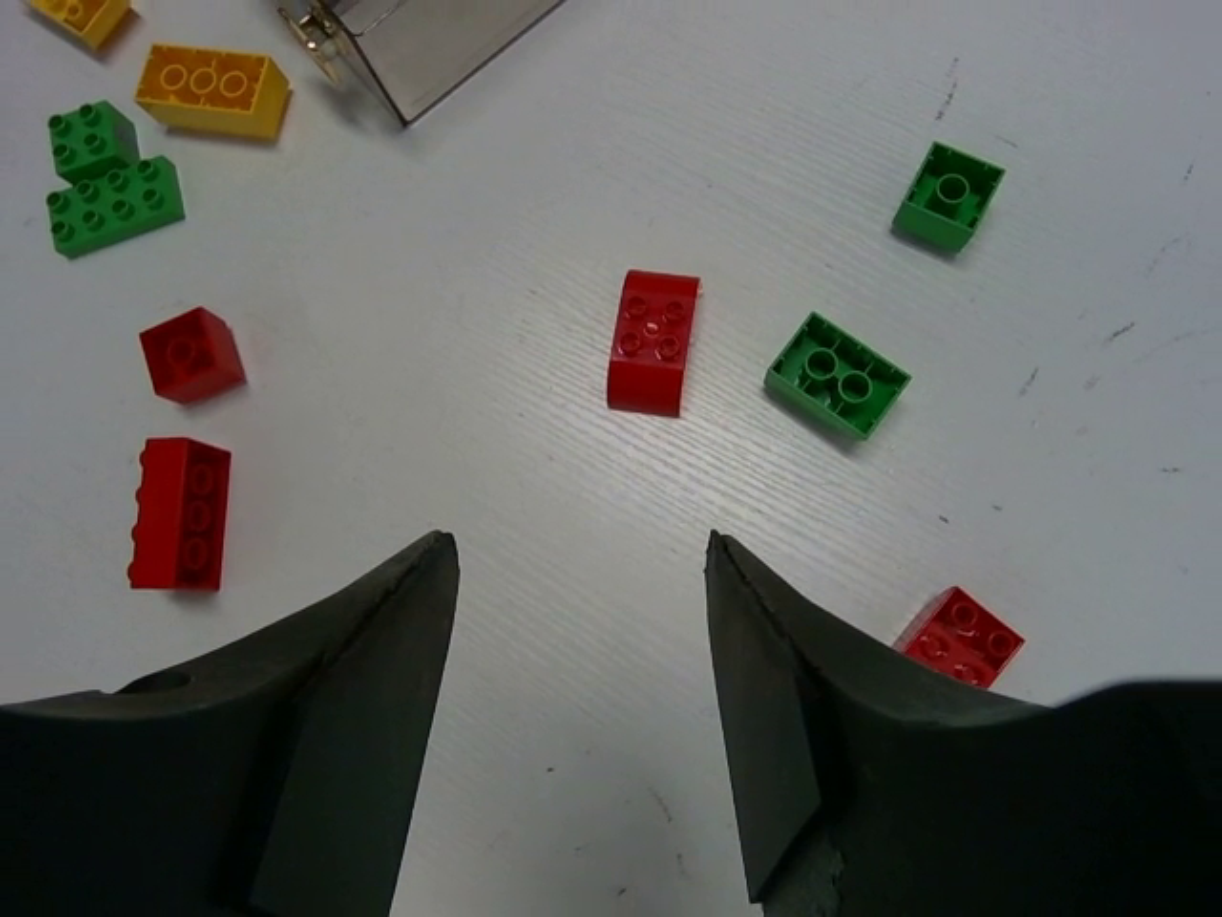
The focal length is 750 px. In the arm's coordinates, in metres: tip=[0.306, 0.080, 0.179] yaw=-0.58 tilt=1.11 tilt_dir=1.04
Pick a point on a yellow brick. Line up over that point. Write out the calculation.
Yellow brick: at (205, 90)
Going straight down, the gripper lands at: (635, 598)
Error right in the picture ≈ -0.206 m
Error up in the picture ≈ 0.236 m
Picture right, in the arm's axes = (cos(yaw), sin(yaw)) = (cos(-0.58), sin(-0.58)) = (0.836, -0.548)
Picture up, in the arm's axes = (-sin(yaw), cos(yaw)) = (0.548, 0.836)
Move = error right · picture right + error up · picture up = -0.206 · (0.836, -0.548) + 0.236 · (0.548, 0.836) = (-0.043, 0.310) m
Target = tip + move = (0.306, 0.080) + (-0.043, 0.310) = (0.263, 0.390) m
Distance to move = √((-0.043)² + 0.310²) = 0.313 m
Lined up before the move (within 0.02 m)? 0.313 ≥ 0.02, so no
